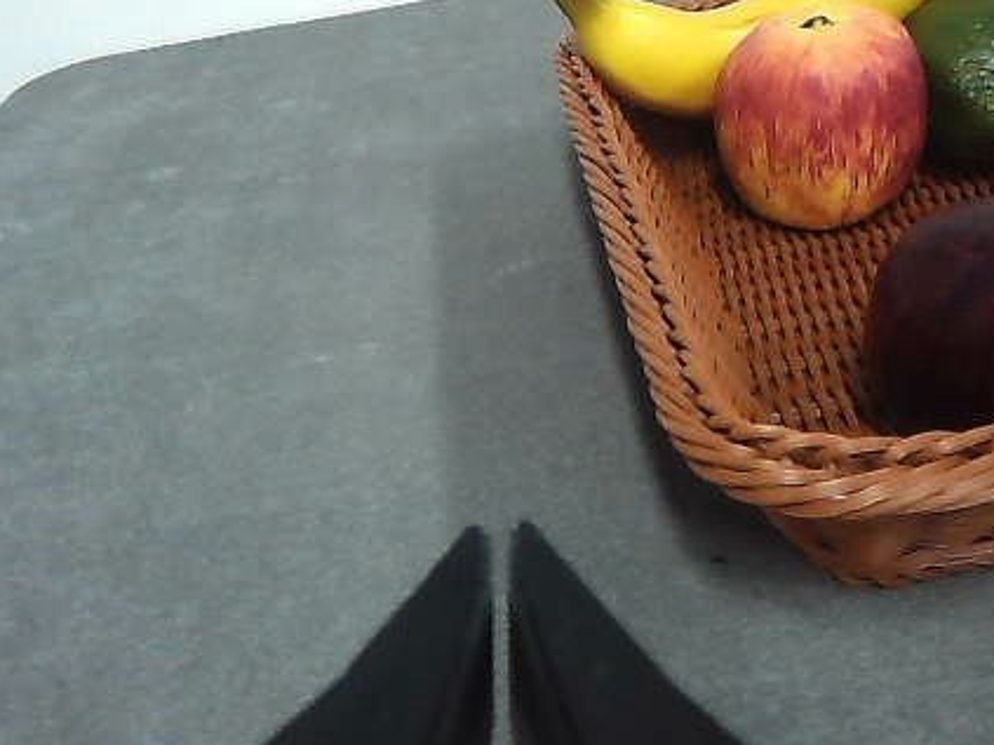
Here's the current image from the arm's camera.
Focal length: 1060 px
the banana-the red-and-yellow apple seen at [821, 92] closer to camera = red-and-yellow apple
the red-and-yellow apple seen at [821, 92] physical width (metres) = 0.07
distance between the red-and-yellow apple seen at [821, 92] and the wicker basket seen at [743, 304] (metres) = 0.07
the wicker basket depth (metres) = 0.34
